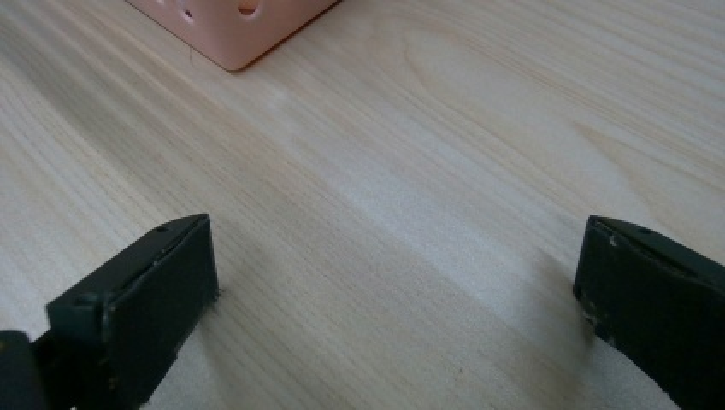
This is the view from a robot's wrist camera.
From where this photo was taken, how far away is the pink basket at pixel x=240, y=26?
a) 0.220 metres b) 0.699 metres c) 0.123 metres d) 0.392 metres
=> c
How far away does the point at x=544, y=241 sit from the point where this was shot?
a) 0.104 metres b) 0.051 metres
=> a
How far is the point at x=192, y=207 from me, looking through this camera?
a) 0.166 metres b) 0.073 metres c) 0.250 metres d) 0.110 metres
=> d
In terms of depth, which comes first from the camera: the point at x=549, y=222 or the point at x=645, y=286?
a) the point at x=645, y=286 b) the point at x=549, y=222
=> a
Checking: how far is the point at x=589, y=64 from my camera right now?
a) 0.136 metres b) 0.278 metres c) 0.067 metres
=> a
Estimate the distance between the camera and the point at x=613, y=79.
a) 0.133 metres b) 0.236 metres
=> a
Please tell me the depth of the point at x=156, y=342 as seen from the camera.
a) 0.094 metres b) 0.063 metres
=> b
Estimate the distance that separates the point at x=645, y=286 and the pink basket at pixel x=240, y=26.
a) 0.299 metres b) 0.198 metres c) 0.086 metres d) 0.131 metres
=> d
